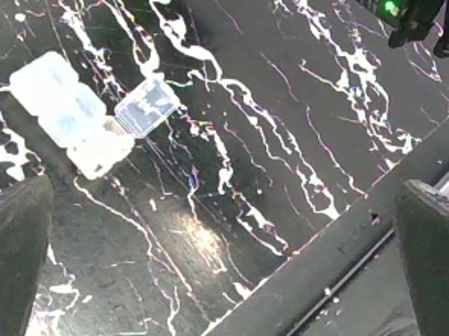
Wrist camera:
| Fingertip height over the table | 250 millimetres |
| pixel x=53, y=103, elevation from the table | 21 millimetres |
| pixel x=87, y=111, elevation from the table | 22 millimetres |
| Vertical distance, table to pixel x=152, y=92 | 32 millimetres |
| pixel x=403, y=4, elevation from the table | 172 millimetres |
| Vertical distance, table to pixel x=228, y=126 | 0 millimetres |
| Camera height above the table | 379 millimetres |
